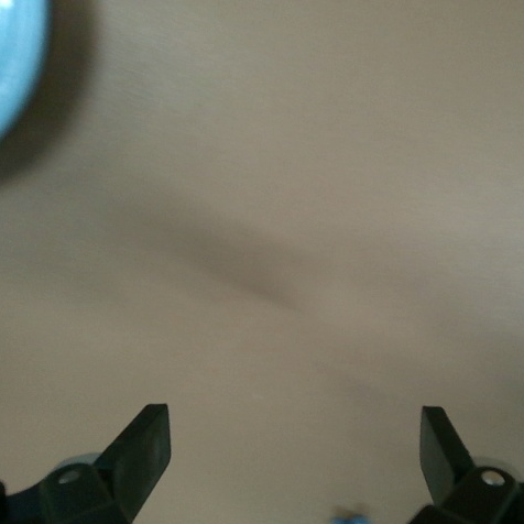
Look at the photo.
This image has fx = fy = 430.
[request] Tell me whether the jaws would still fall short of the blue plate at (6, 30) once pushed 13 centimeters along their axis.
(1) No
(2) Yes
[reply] 1
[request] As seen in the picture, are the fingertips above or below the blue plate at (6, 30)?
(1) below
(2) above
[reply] 1
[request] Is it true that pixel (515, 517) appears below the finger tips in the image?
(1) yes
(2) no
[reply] 1
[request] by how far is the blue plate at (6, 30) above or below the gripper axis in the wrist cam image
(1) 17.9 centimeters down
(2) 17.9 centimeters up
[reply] 2
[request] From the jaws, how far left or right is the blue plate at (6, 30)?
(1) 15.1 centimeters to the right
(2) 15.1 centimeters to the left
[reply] 2
